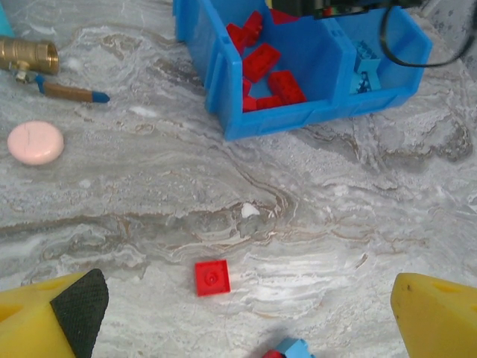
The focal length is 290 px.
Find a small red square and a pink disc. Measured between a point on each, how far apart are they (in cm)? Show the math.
Small red square: at (212, 281), depth ~ 28.8 cm
Pink disc: at (35, 143), depth ~ 29.3 cm
Gap across the image ~ 22.6 cm
Depth gap = 29.3 - 28.8 = 0.5 cm
Distance = sqrt(gap across the image**2 + depth gap**2) = sqrt(22.6**2 + 0.5**2) = 22.6 cm
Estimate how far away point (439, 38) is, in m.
0.644
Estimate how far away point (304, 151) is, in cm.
40.1
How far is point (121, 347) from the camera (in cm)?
25.2
